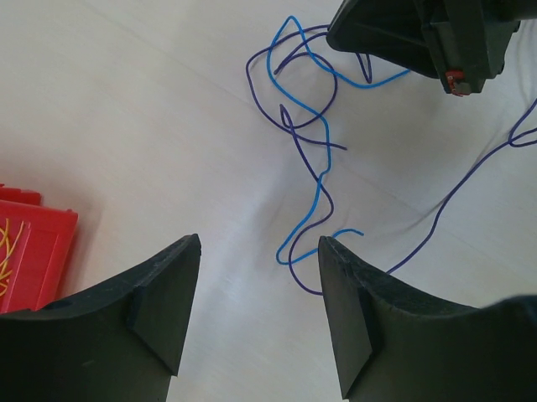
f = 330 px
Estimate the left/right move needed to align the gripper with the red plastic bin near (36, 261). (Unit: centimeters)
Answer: 15.8cm left
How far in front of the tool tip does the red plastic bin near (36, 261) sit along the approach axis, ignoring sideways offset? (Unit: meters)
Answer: about 0.032m
